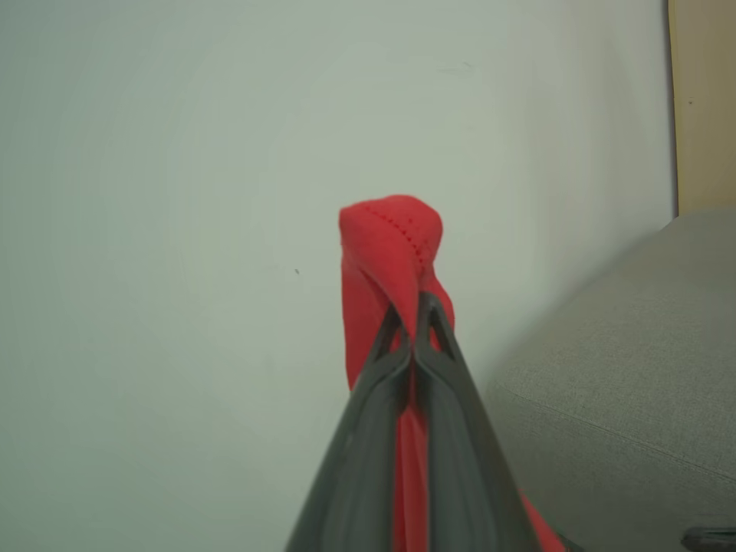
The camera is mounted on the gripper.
Q: Could you check if pixel (x=525, y=412) is closer to the camera than 300mm? (Y/N)
A: N
Q: Compute the depth of pixel (x=406, y=85) in camera coordinates.
A: 630mm
Q: Estimate how far from the lens pixel (x=275, y=278) is.
A: 544mm
Q: What distance separates pixel (x=38, y=451) from the camera?
A: 417mm
